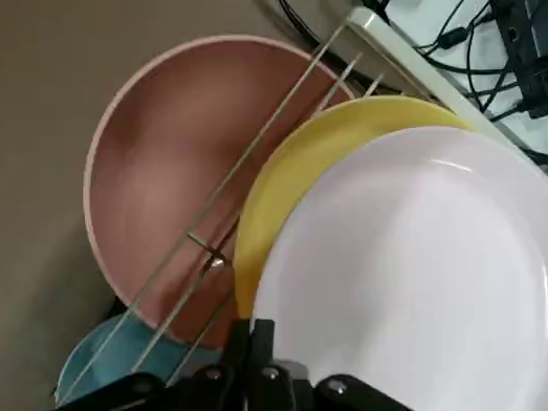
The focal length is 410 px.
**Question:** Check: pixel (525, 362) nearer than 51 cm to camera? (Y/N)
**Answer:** Y

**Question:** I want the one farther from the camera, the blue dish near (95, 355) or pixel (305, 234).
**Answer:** The blue dish near (95, 355).

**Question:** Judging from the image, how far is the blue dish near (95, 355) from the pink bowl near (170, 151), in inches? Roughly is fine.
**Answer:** approx 6 in

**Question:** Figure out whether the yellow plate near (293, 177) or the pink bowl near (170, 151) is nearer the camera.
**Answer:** The closer one is the yellow plate.

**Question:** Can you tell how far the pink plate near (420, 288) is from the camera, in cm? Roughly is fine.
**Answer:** About 20 cm.

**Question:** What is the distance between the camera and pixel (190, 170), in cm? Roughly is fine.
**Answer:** Pixel (190, 170) sits about 35 cm away.

